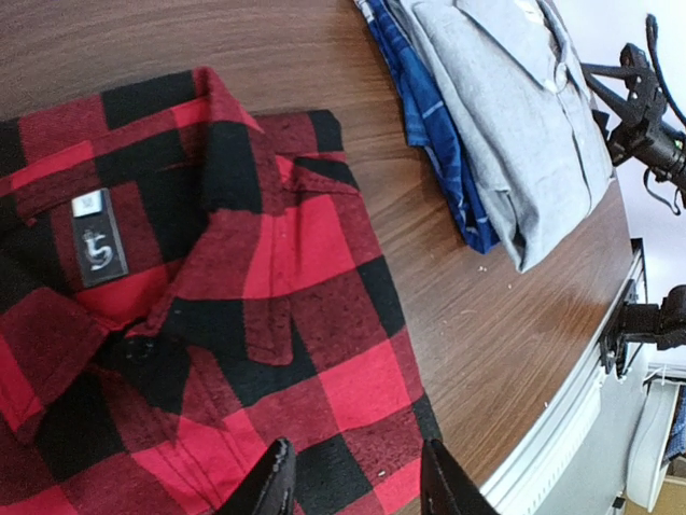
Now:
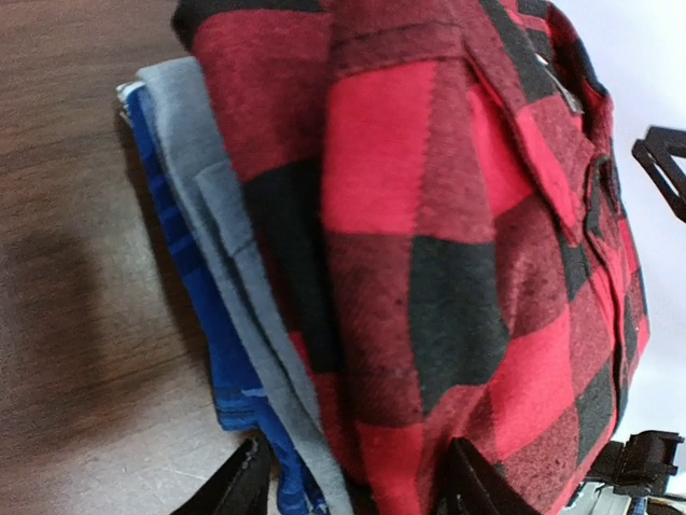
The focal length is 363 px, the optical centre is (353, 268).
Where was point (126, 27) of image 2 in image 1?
out of view
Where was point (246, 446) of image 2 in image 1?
on the gripper
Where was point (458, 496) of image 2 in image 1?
on the gripper
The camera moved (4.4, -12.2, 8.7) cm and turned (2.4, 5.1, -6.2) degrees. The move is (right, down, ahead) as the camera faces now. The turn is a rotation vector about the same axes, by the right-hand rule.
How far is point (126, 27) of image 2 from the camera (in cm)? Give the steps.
Match in image 1: out of view, so can't triangulate
Depth: about 10.1 cm
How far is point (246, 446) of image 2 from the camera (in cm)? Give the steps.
Match in image 1: it moves with the camera, so can't triangulate
Depth: about 8.3 cm
